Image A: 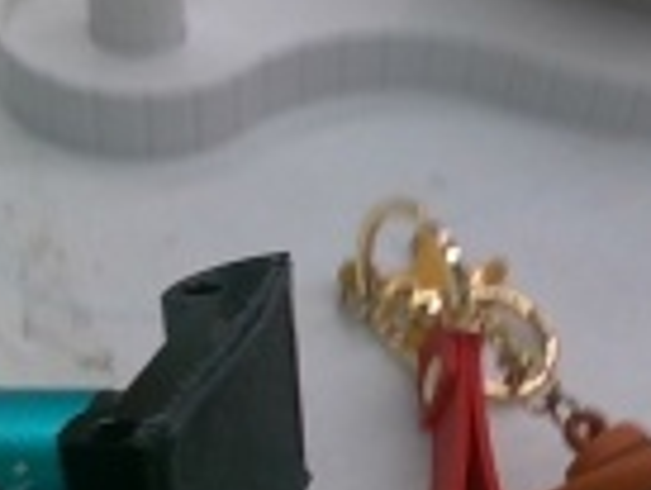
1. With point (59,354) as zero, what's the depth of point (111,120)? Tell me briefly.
1.5 in, approximately.
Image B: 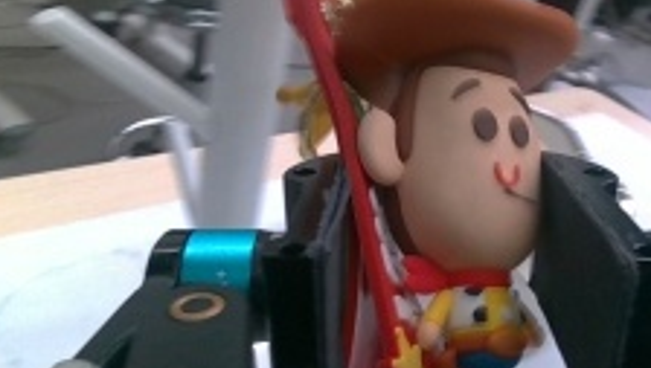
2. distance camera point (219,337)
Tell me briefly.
Approximately 2.7 in.
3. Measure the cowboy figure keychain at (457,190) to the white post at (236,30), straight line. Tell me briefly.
approx 3.7 in
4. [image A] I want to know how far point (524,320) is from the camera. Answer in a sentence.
I'd estimate 7.8 in.
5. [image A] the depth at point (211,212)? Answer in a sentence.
The depth is 8.6 in.
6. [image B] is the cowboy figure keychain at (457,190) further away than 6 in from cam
nope
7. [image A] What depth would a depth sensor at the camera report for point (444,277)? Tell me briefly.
Depth: 7.7 in.
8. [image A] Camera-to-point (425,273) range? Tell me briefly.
Maybe 7.8 in.
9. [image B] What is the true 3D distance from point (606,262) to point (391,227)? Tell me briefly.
Looks like 1.4 in.
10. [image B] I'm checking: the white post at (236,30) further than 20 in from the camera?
nope
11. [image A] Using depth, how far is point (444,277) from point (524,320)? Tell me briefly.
Best guess: 0.7 in.
